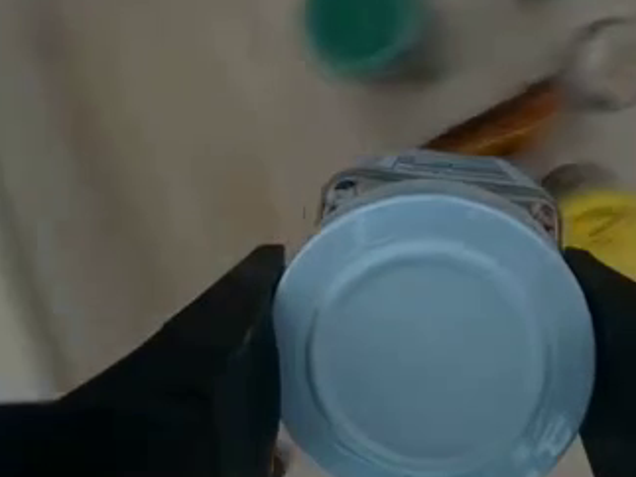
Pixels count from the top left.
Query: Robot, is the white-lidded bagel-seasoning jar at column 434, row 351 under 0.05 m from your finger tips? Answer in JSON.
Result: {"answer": true}
